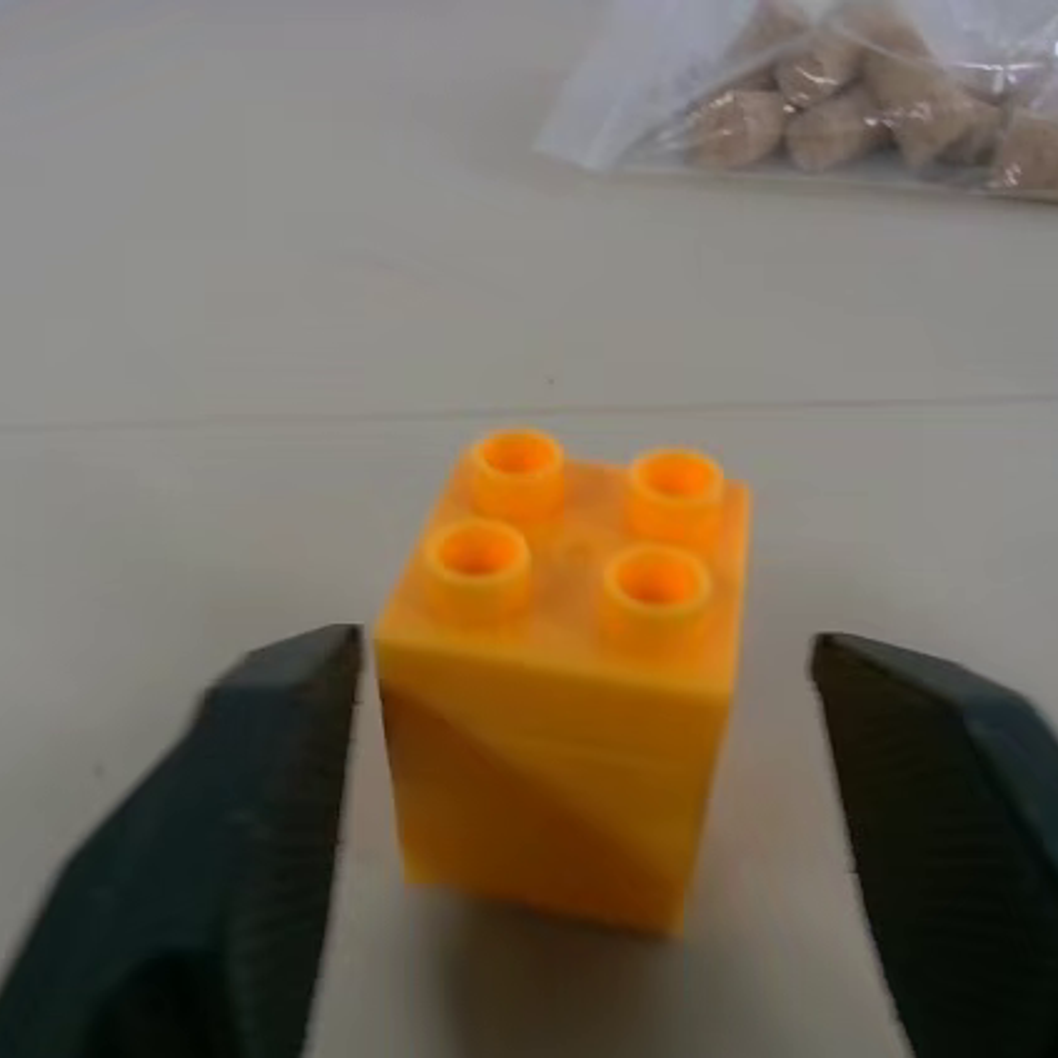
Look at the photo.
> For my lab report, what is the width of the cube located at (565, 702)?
Somewhere near 3.3 centimeters.
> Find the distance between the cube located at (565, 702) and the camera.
About 9.0 centimeters from the camera.
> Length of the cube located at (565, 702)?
Estimated 4.9 centimeters.
